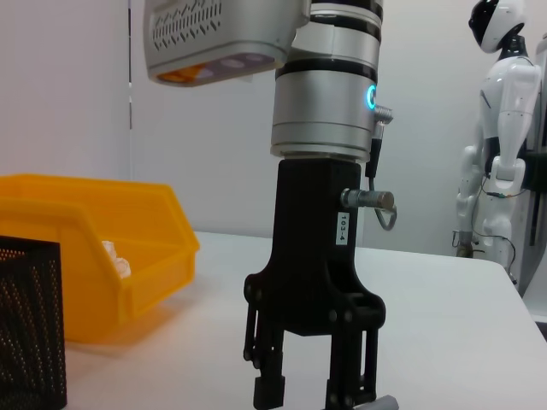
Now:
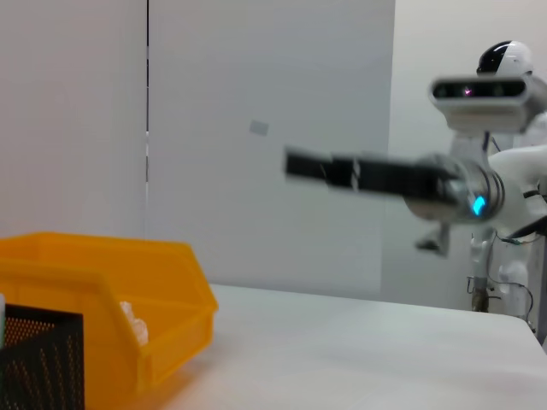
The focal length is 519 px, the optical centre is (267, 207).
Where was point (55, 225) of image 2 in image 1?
[38, 169]
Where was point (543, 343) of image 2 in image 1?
[523, 295]
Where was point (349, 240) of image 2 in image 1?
hidden
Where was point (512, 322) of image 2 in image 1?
[488, 266]
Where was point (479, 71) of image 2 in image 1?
[471, 23]
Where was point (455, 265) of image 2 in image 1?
[442, 219]
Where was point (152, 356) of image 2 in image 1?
[132, 289]
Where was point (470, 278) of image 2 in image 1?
[455, 232]
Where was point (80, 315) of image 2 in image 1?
[57, 244]
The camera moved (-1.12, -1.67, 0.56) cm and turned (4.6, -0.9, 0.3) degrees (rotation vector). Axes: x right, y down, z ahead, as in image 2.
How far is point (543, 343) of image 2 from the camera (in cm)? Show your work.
In image 1: (523, 295)
Lens distortion: small
Without the rotation = (523, 295) rotated by (-4.6, 0.9, -0.3) degrees = (538, 338)
Disparity in x = 538 − 543 = -5 px, too small to triangulate
Depth ≈ 189.0 cm
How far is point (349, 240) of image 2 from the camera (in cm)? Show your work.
In image 1: hidden, so can't triangulate
Depth ≈ 82.5 cm
